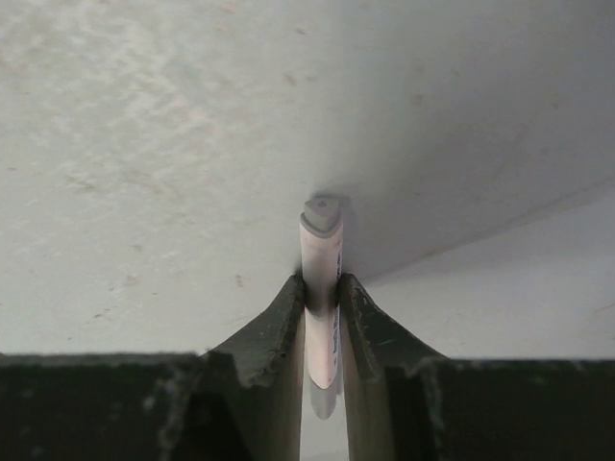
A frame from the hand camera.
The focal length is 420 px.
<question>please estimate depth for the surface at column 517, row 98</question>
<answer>About 104 mm.</answer>
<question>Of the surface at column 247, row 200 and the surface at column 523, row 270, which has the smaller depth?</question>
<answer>The surface at column 247, row 200.</answer>
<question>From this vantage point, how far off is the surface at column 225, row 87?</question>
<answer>About 104 mm.</answer>
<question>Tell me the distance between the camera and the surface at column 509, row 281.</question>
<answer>About 150 mm.</answer>
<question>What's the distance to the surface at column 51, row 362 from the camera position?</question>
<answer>About 37 mm.</answer>
